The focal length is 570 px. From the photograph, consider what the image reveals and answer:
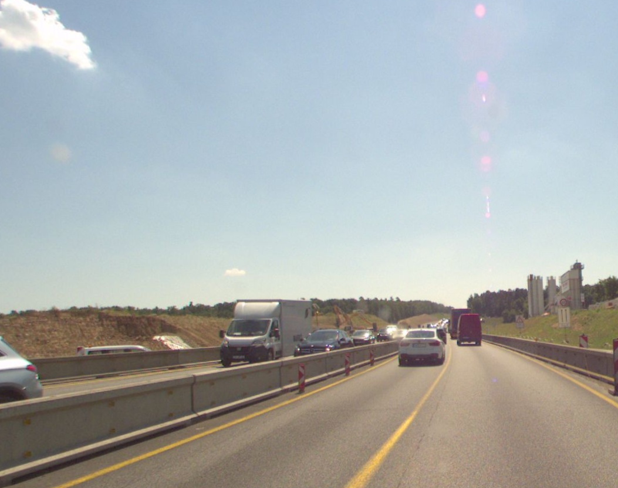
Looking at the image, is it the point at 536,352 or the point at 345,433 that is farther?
the point at 536,352

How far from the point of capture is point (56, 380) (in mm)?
9765

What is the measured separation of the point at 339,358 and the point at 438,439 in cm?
1216

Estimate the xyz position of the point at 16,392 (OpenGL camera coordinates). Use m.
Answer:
(-3.69, -2.02, -9.01)

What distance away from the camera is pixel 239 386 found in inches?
467

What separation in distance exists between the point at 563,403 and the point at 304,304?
21.4 meters

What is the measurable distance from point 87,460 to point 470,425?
4.97 m

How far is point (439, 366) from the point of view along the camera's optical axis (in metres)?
21.9

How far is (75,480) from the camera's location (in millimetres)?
6662

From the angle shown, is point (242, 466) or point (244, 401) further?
point (244, 401)

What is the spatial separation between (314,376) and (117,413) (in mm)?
8564

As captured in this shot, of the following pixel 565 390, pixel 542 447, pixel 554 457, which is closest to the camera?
pixel 554 457

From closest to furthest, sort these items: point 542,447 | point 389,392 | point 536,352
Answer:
1. point 542,447
2. point 389,392
3. point 536,352

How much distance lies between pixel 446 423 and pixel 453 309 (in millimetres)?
67010

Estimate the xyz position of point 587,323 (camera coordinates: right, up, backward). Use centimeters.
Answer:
(3254, -880, -6151)

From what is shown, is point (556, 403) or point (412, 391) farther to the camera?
point (412, 391)

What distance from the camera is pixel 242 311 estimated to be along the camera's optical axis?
28008 millimetres

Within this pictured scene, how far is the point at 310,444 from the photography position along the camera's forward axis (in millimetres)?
7713

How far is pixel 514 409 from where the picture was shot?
9470mm

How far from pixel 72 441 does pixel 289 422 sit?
125 inches

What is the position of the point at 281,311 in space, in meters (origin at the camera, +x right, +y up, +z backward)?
(-1.04, -3.05, -27.75)

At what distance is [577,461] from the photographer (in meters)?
5.53

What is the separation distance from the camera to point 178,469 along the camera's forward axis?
6979 millimetres
